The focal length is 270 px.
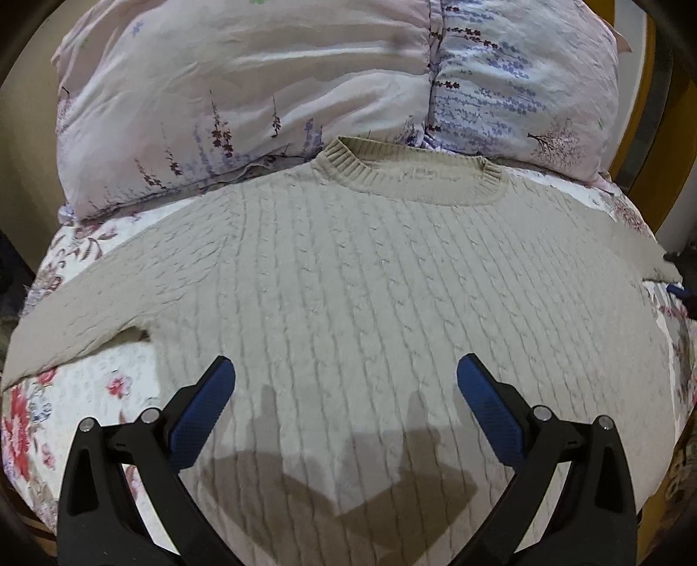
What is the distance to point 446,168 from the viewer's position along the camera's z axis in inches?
10.81

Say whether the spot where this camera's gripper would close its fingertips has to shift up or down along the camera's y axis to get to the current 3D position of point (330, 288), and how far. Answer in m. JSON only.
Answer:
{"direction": "up", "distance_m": 0.033}

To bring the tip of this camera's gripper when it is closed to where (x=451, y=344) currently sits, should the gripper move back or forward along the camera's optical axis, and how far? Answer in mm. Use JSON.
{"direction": "forward", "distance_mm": 22}

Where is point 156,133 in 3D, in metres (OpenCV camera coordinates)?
(-0.187, -0.149, 0.182)

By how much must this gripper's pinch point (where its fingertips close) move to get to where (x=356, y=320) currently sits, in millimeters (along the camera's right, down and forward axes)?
(6, -13, 33)

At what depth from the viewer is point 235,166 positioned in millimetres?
248

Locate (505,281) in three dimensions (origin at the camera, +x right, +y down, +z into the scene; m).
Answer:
(0.123, -0.003, 0.183)

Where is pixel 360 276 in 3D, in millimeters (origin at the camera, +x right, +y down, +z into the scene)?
(10, -6, 183)

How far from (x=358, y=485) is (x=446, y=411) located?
0.201ft

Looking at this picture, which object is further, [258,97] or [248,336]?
[258,97]

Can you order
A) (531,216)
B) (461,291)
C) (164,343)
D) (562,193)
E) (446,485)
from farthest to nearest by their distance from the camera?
(562,193)
(531,216)
(461,291)
(164,343)
(446,485)

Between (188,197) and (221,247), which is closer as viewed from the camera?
(221,247)

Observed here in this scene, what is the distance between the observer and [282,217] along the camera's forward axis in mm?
219

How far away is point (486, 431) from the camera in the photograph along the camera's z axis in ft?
0.250

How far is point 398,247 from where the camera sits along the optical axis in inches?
7.87

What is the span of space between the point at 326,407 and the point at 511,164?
0.399 metres

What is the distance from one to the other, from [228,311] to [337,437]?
0.103m

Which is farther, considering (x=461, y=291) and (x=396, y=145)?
(x=396, y=145)

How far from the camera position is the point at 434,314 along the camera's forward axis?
165 mm

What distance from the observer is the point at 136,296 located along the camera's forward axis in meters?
0.167

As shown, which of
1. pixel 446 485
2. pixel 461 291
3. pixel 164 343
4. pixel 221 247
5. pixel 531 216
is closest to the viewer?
pixel 446 485

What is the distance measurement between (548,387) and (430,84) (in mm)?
343

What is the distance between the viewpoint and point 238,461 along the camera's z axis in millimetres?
109

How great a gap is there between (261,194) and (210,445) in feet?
0.693

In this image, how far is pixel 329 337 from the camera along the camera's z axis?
156mm

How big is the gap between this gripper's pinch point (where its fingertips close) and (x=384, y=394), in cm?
3.2

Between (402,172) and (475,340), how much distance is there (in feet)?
0.619
